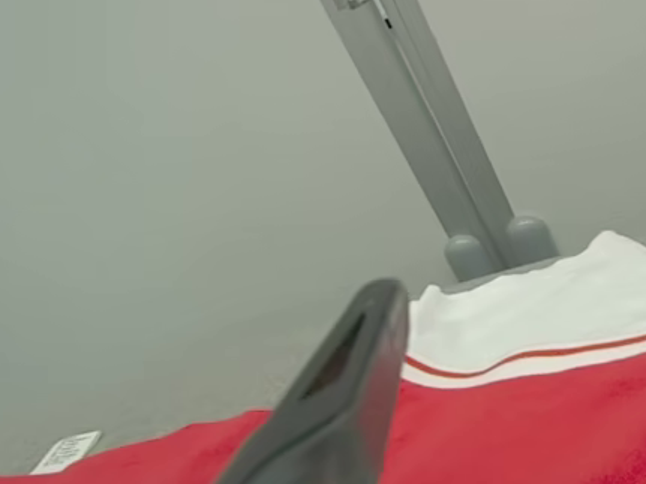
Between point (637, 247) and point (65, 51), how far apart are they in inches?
22.58

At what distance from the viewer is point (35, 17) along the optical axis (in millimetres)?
722

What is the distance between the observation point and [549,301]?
32.1 cm

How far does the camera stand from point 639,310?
0.276 m

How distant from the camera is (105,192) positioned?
816 mm

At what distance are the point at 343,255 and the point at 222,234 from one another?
125mm

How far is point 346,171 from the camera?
2.332ft

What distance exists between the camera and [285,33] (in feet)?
2.147

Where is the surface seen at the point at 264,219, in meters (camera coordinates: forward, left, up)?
(0.772, 0.054, 0.022)

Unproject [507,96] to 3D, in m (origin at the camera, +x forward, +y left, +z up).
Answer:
(0.615, -0.153, 0.124)

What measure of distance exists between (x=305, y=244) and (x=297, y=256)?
0.68 inches

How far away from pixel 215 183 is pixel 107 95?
0.121 m

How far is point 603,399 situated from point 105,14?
0.589 meters

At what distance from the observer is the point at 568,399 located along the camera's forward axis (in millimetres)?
249

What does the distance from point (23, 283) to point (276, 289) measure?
0.296 m

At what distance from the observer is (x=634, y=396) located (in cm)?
23.3

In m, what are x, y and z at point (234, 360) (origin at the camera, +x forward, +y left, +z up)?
(0.438, 0.047, -0.066)

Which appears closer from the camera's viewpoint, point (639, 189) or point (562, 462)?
point (562, 462)

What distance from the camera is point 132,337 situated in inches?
36.56
